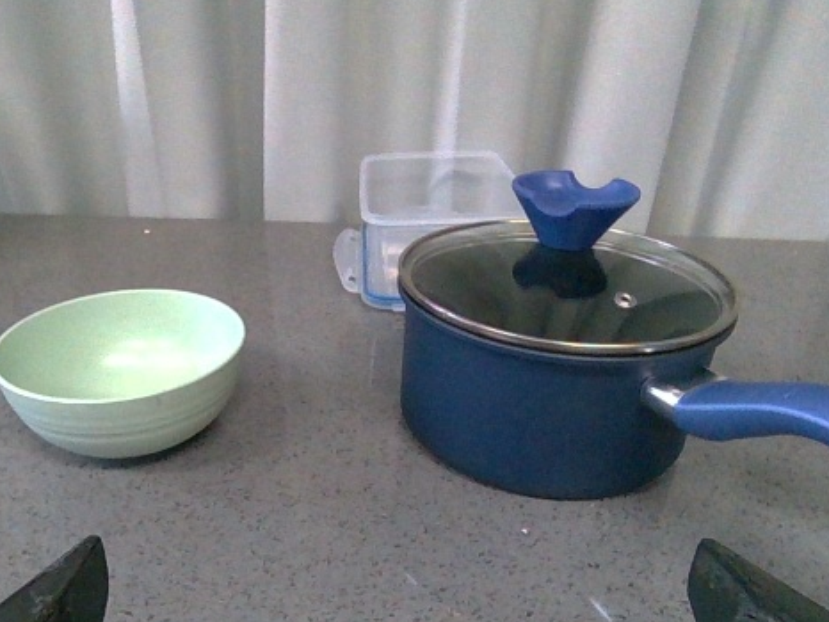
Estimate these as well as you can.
Prompt: For the quickest grab of the long handle at <788, 414>, should the gripper parked at the left or right edge of the picture be used?
Response: right

Prompt: The dark navy pot at <568, 368> would fall on which page of a book spread, right or left, if the image is printed mirrored?
Response: left

